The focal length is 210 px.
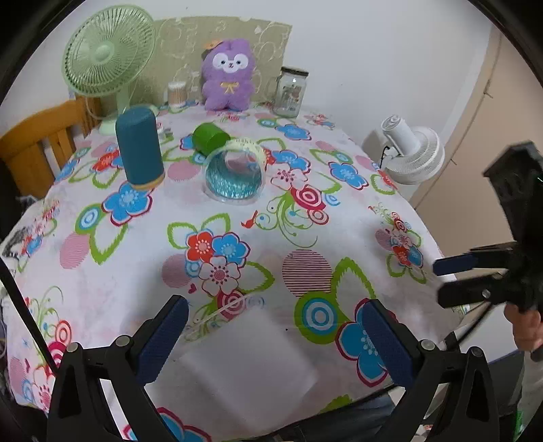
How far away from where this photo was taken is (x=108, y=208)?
8.44 inches

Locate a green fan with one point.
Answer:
(107, 58)

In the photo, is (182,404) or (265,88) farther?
(265,88)

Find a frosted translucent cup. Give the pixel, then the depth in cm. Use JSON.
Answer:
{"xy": [249, 354], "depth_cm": 15.5}

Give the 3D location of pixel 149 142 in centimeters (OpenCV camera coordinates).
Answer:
(-15.4, -11.7, 20.6)

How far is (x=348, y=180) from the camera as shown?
0.345 meters

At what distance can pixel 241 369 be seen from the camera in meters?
0.146

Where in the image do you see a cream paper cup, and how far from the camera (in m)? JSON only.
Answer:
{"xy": [234, 170], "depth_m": 0.294}

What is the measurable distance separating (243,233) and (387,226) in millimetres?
218

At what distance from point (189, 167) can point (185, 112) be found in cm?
27.1

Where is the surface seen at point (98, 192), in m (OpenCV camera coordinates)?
(-0.265, -0.067, 0.228)

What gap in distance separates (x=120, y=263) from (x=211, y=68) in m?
0.491

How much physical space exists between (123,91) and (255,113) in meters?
0.357

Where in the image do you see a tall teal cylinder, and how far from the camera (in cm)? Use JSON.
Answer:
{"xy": [139, 150], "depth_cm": 20.0}

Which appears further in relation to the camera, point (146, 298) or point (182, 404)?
point (146, 298)

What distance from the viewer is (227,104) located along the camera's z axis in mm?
449

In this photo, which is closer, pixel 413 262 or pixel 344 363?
pixel 344 363

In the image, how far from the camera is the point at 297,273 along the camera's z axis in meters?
0.213

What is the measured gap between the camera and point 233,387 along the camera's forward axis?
13.5 centimetres

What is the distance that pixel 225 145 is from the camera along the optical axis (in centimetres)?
22.8

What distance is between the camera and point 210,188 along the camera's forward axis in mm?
249

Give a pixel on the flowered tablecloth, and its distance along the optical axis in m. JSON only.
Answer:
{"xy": [272, 238], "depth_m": 0.235}

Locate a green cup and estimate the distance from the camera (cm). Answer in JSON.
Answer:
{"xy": [209, 138], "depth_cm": 27.8}
